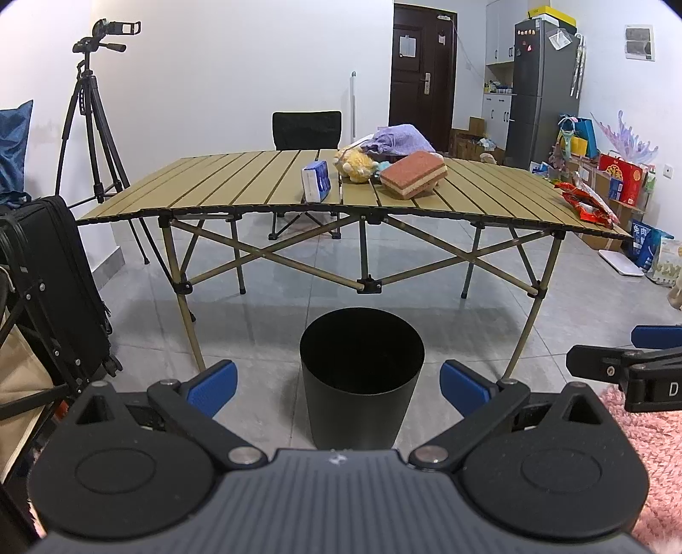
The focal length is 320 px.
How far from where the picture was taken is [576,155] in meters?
1.97

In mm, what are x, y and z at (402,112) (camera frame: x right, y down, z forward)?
(836, -2314, 3776)

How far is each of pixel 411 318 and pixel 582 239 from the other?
162.3 cm

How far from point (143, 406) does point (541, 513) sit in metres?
0.10

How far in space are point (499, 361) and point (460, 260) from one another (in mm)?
452

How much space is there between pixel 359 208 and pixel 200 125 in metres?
1.97

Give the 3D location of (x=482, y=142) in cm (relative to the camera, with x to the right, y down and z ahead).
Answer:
(178.1, -178.2, 341.4)

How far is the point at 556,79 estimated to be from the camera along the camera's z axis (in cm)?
194.0

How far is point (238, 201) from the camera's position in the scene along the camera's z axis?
0.49m

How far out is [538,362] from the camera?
0.84 meters

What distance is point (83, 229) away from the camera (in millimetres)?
976

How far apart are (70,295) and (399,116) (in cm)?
422.0

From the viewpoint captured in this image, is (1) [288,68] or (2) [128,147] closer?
(1) [288,68]

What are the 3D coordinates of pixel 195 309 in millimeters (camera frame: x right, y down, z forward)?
(-507, 85, 1031)

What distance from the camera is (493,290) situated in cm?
116.7

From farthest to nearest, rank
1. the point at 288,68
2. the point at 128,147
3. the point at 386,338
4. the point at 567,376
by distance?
the point at 128,147
the point at 288,68
the point at 567,376
the point at 386,338

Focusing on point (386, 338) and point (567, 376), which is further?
point (567, 376)

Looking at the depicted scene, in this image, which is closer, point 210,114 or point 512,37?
point 210,114

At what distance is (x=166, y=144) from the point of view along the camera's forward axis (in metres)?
1.91

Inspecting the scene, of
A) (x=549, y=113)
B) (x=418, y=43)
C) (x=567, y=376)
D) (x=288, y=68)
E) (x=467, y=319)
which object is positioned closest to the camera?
(x=567, y=376)

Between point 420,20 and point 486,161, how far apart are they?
7.327 ft

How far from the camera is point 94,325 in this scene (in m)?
0.66

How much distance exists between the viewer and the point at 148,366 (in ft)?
2.61
